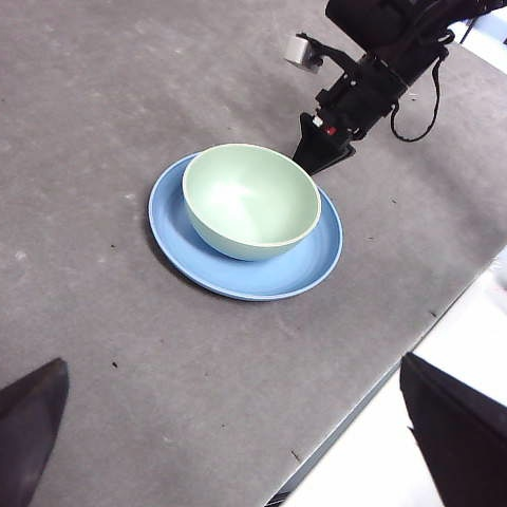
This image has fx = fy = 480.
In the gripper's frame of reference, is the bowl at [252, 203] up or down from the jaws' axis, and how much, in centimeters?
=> down: 5.9 centimeters
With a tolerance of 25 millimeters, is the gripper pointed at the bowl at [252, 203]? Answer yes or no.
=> no
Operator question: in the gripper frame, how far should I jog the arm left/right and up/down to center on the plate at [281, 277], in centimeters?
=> right: 4.3 centimeters, then down: 11.4 centimeters
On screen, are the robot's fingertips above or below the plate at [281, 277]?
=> below
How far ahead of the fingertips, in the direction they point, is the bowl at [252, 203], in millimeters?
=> 399 millimeters
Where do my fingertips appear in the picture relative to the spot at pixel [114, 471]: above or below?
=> above
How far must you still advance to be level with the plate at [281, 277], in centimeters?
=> 32.6 centimeters
